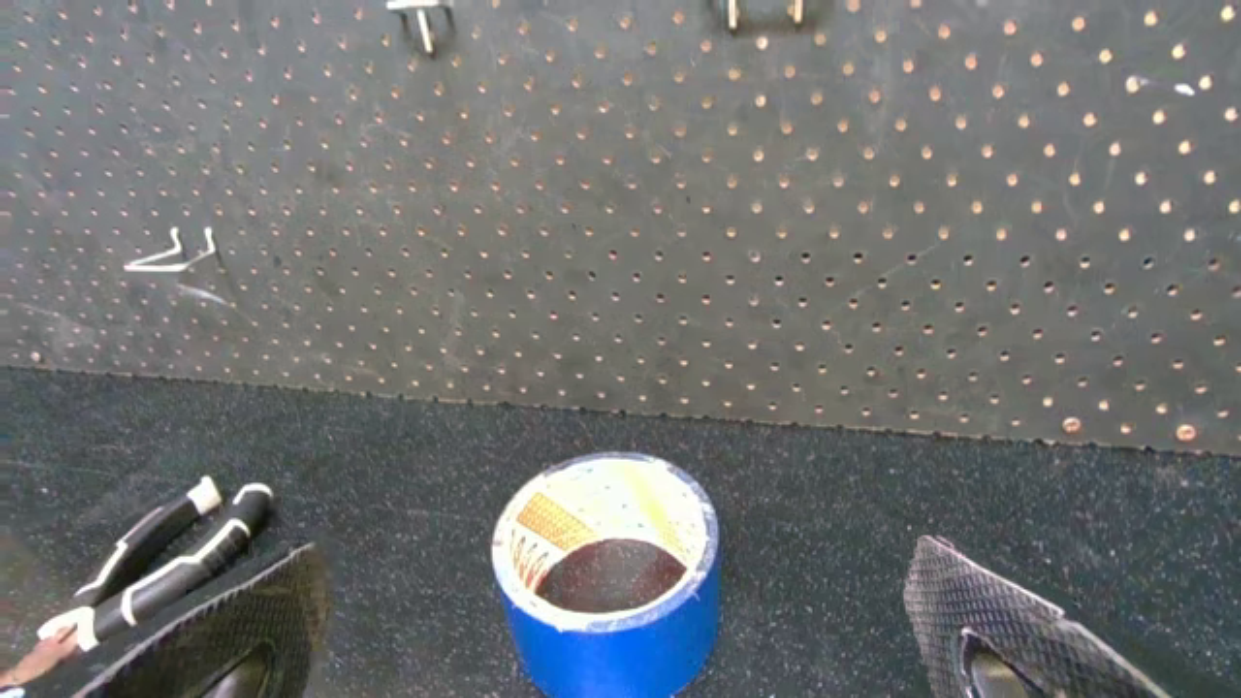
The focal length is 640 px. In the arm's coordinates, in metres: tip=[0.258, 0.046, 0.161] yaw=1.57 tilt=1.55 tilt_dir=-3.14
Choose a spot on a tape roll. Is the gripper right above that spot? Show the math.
Tape roll: at (605, 572)
Where the gripper would land: below the image
Gap right in the image ≈ -0.019 m
Gap up in the image ≈ 0.131 m
Image right, in the arm's axes = (cos(yaw), sin(yaw)) = (cos(1.57), sin(1.57)) = (0.001, 1.000)
Image up, in the arm's axes = (-sin(yaw), cos(yaw)) = (-1.000, 0.001)
Move = gap right × image right + gap up × image up = -0.019 × (0.001, 1.000) + 0.131 × (-1.000, 0.001) = (-0.131, -0.019) m
Goal = tip + move = (0.258, 0.046) + (-0.131, -0.019) = (0.127, 0.027) m
Distance to move = √((-0.131)² + (-0.019)²) = 0.132 m
Lined up (within 0.02 m)? 0.132 ≥ 0.02, so no
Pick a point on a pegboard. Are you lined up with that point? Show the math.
Pegboard: at (621, 214)
Where the gripper would land: below the image
Gap right in the image ≈ -0.006 m
Gap up in the image ≈ 0.263 m
Image right, in the arm's axes = (cos(yaw), sin(yaw)) = (cos(1.57), sin(1.57)) = (0.001, 1.000)
Image up, in the arm's axes = (-sin(yaw), cos(yaw)) = (-1.000, 0.001)
Move = gap right × image right + gap up × image up = -0.006 × (0.001, 1.000) + 0.263 × (-1.000, 0.001) = (-0.263, -0.006) m
Goal = tip + move = (0.258, 0.046) + (-0.263, -0.006) = (-0.005, 0.040) m
Distance to move = √((-0.263)² + (-0.006)²) = 0.263 m
Lined up (within 0.02 m)? 0.263 ≥ 0.02, so no
